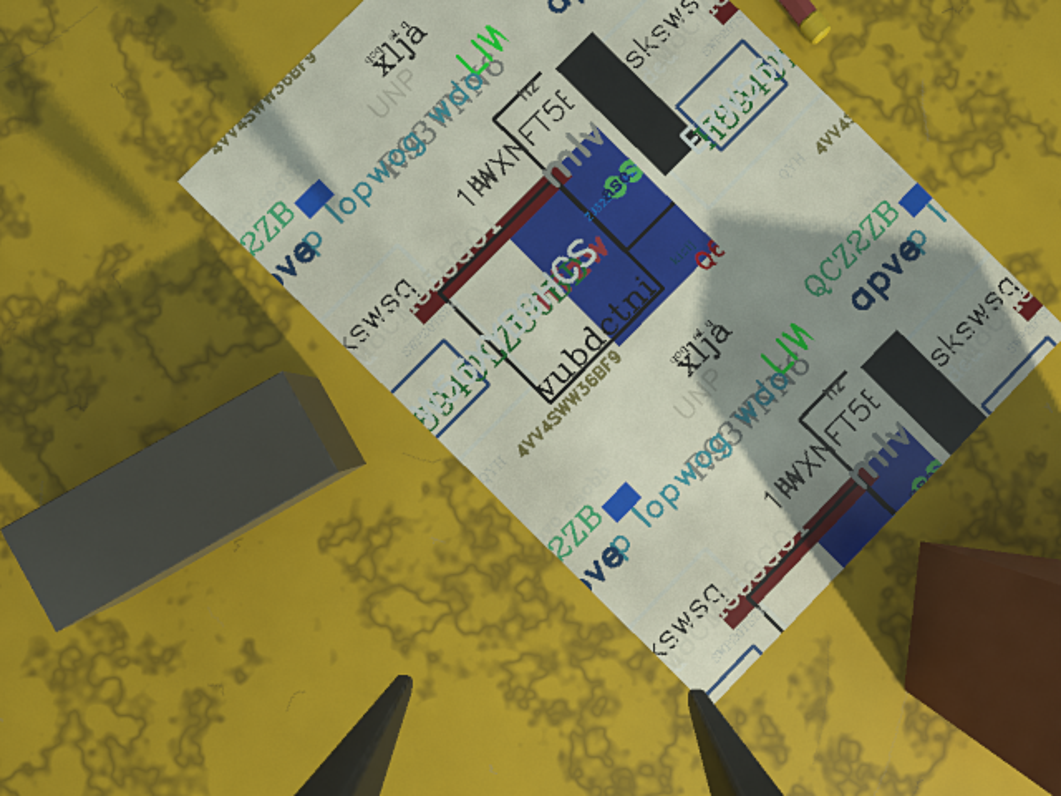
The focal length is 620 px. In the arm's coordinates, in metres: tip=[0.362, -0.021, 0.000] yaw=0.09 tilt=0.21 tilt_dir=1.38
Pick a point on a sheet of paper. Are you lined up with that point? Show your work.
Sheet of paper: at (632, 291)
Going straight down, the gripper lands at: (538, 581)
Offset right in the image: about 0.035 m
Offset up in the image: about 0.116 m
Image right, in the arm's axes = (cos(yaw), sin(yaw)) = (cos(0.09), sin(0.09)) = (0.996, 0.090)
Image up, in the arm's axes = (-sin(yaw), cos(yaw)) = (-0.090, 0.996)
Move = offset right * image right + offset up * image up = 0.035 * (0.996, 0.090) + 0.116 * (-0.090, 0.996) = (0.024, 0.119) m
Target = tip + move = (0.362, -0.021) + (0.024, 0.119) = (0.386, 0.098) m
Distance to move = sqrt(0.024^2 + 0.119^2) = 0.121 m
Lined up (within 0.02 m)? 0.121 >= 0.02, so no
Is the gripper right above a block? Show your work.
Block: at (181, 498)
Going straight down, the gripper lands at: (538, 581)
Offset right in the image: about -0.120 m
Offset up in the image: about 0.035 m
Image right, in the arm's axes = (cos(yaw), sin(yaw)) = (cos(0.09), sin(0.09)) = (0.996, 0.090)
Image up, in the arm's axes = (-sin(yaw), cos(yaw)) = (-0.090, 0.996)
Move = offset right * image right + offset up * image up = -0.120 * (0.996, 0.090) + 0.035 * (-0.090, 0.996) = (-0.123, 0.024) m
Target = tip + move = (0.362, -0.021) + (-0.123, 0.024) = (0.239, 0.003) m
Distance to move = sqrt((-0.123)^2 + 0.024^2) = 0.125 m
Lined up (within 0.02 m)? 0.125 >= 0.02, so no
